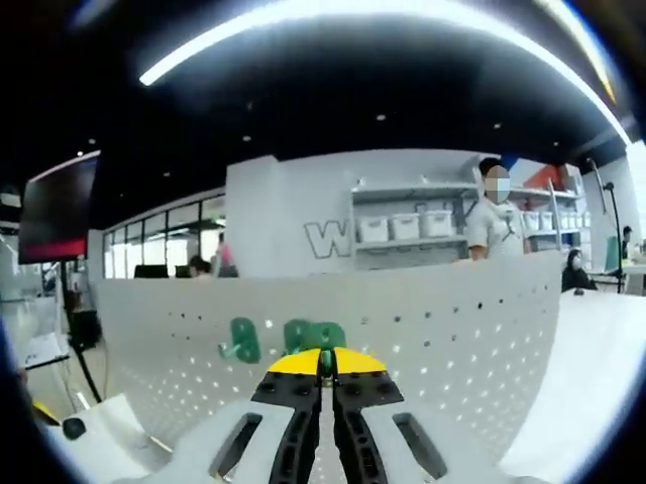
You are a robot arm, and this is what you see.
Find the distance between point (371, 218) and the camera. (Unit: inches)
79.8 in.
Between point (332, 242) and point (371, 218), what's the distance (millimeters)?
768 mm.
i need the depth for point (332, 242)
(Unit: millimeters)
2668 mm.
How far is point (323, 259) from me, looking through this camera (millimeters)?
2667 mm.
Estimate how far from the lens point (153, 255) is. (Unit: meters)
3.540 m.
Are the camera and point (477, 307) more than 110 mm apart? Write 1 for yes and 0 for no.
1
